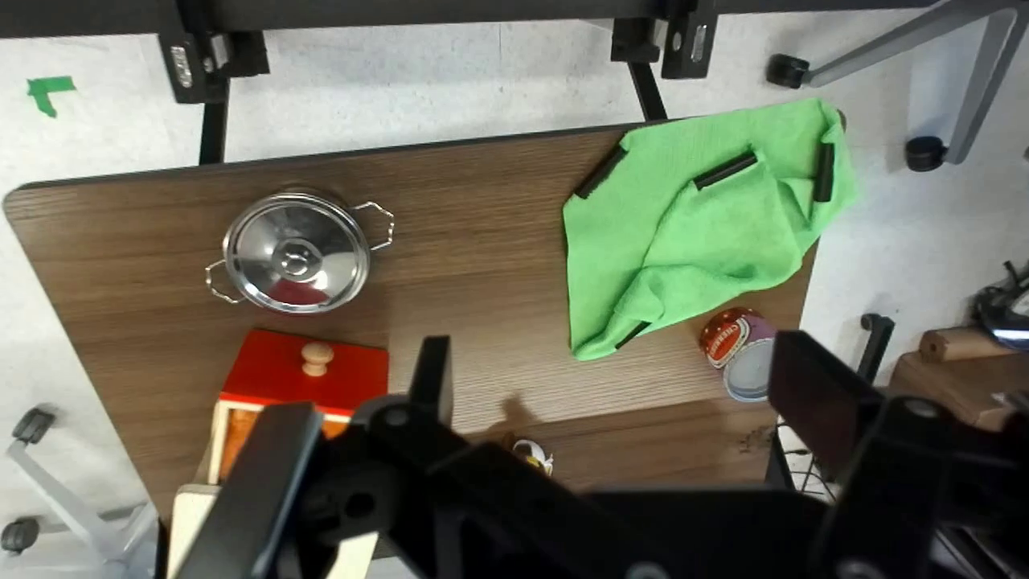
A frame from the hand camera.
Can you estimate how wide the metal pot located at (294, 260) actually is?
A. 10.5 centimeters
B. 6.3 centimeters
A. 10.5 centimeters
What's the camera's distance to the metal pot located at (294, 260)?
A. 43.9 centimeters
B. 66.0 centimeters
A. 43.9 centimeters
